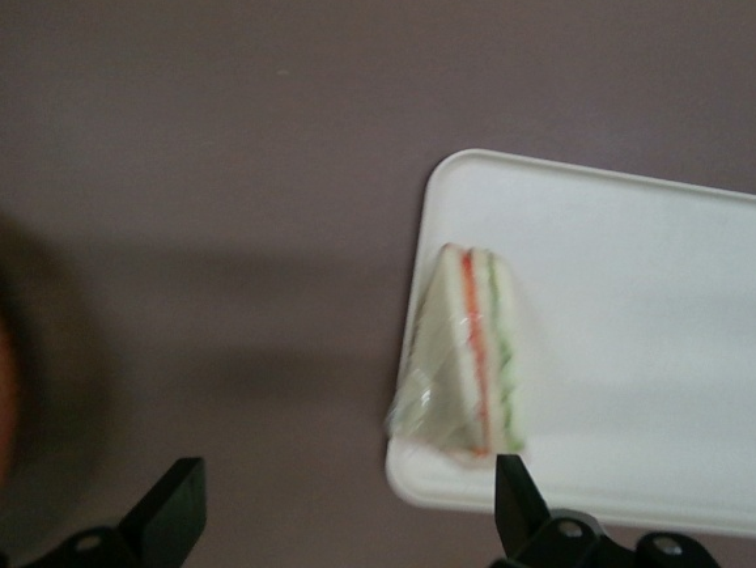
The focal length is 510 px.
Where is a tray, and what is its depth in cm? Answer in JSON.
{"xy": [654, 319], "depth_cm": 38.8}
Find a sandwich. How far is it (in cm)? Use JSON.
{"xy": [468, 352], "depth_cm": 34.3}
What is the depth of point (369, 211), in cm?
36.8
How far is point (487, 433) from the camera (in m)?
0.33
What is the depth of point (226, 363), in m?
0.37
